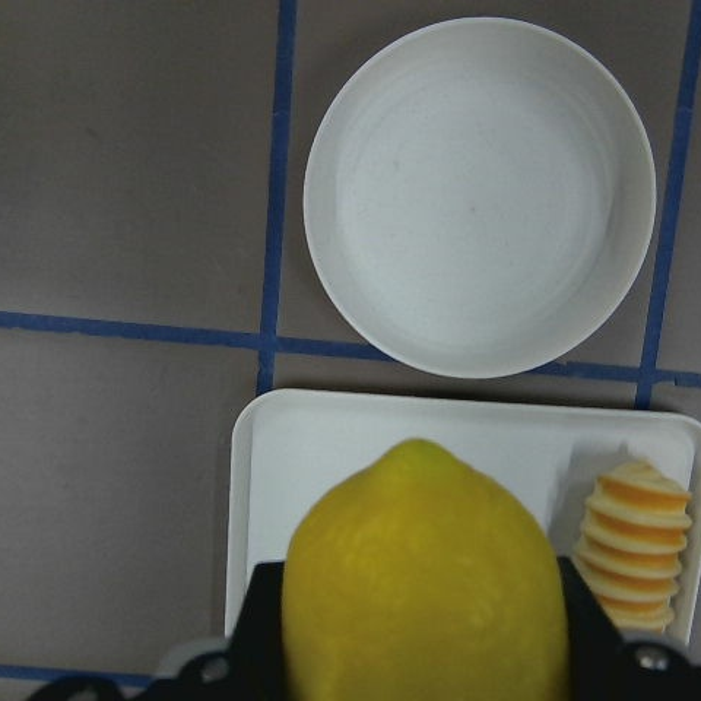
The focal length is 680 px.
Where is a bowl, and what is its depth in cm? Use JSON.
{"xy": [479, 190], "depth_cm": 40.2}
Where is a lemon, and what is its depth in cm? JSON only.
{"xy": [424, 584], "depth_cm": 11.9}
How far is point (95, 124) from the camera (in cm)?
39.4
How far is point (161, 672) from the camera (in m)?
0.449
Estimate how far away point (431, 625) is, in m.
0.117
